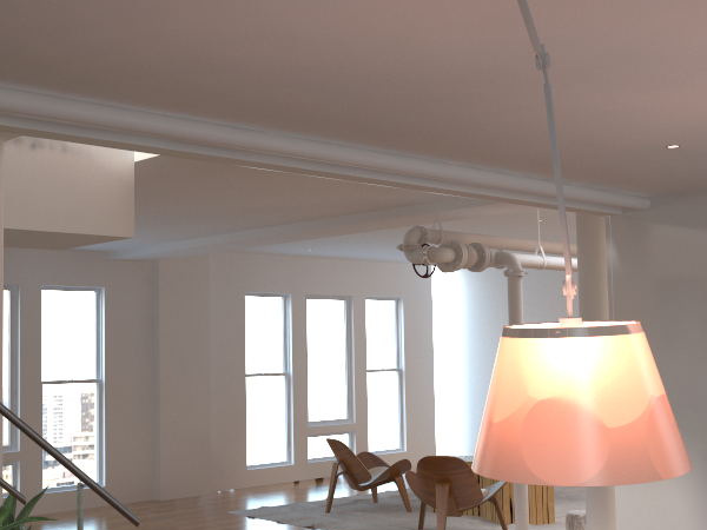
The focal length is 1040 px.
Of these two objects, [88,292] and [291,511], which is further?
[88,292]

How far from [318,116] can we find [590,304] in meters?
4.08

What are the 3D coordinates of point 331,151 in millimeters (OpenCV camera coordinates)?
(-78, -407, 3752)

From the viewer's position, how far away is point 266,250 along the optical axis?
12262mm

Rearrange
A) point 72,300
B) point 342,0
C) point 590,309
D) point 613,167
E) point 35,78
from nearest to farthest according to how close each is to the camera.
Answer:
point 342,0 → point 35,78 → point 613,167 → point 590,309 → point 72,300

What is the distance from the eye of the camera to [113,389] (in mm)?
11206

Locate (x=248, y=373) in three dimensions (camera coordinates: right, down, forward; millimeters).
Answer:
(-1282, 1325, 12663)

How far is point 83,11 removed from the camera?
2296 mm

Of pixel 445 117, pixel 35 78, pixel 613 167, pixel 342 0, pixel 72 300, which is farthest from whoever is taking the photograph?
pixel 72 300

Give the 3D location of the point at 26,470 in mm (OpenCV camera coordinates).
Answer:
(-3291, 2069, 10441)

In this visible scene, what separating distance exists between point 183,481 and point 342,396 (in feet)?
9.21

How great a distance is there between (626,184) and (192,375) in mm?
7729

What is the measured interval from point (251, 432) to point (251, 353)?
954 millimetres

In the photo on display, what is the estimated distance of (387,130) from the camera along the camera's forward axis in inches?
142

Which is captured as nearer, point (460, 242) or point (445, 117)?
point (445, 117)

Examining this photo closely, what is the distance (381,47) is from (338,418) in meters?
11.3

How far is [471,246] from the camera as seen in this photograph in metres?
7.48

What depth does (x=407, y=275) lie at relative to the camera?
1462cm

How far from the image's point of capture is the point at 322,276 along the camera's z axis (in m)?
13.5

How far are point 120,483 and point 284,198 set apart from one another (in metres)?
5.01

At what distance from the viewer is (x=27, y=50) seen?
101 inches

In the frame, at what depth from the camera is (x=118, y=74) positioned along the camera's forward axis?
9.25ft

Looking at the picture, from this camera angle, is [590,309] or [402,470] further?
[402,470]
